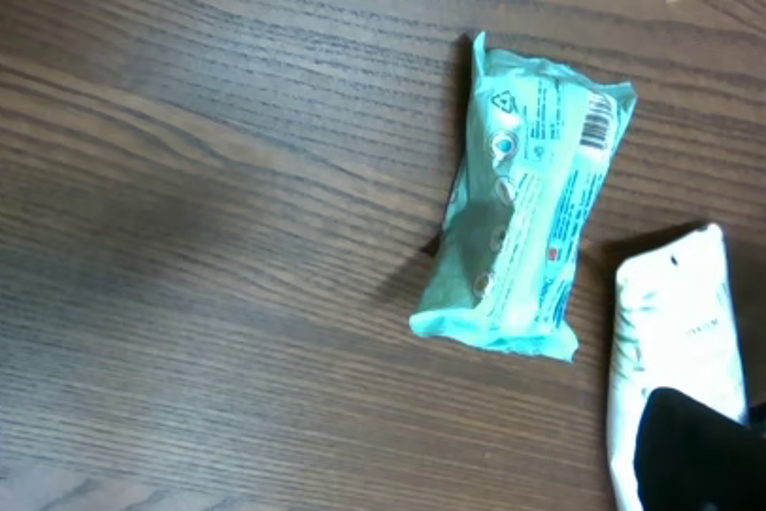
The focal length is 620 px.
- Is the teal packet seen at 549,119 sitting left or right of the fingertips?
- Right.
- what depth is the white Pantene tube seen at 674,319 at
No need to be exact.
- About 286 mm.
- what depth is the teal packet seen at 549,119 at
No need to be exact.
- About 240 mm.
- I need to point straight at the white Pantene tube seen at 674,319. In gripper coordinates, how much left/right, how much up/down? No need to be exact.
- Right 174 mm / down 102 mm.
